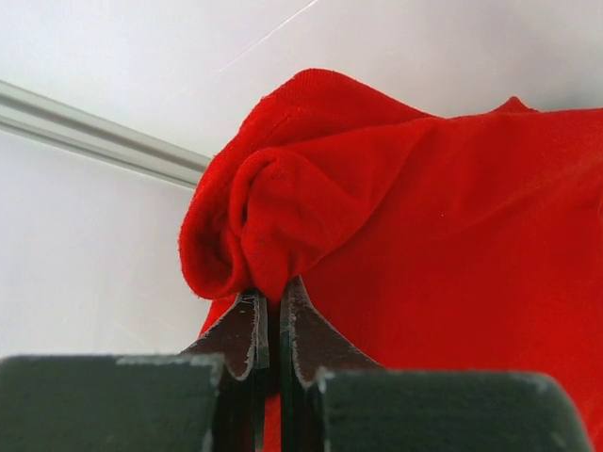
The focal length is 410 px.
What's the depth of the bright red t-shirt located at (x=438, y=217) in this frame? Roughly is fine. -> 18cm.
How distant is the surface at (x=431, y=351) from the bright red t-shirt located at (x=438, y=217)? Roughly is fine. -> 6cm.
The surface at (x=431, y=351) — depth? Roughly is fine. -> 18cm.
